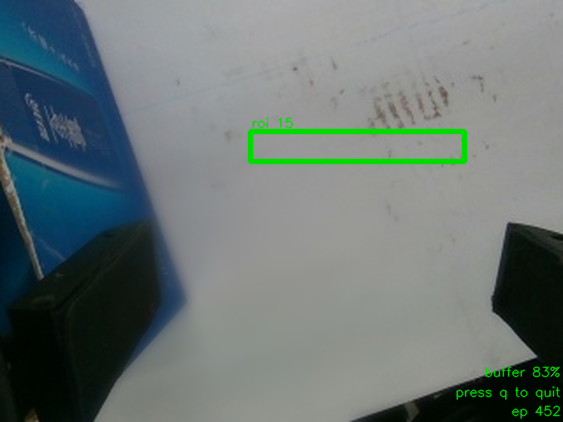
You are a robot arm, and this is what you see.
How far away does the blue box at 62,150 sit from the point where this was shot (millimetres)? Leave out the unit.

190

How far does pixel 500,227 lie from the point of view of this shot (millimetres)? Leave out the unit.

319

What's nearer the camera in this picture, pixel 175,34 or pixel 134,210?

pixel 134,210

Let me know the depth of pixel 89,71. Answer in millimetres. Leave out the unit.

263

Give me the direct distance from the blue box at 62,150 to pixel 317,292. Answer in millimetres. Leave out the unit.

209

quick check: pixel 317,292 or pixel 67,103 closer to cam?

pixel 67,103

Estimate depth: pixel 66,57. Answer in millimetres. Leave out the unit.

232

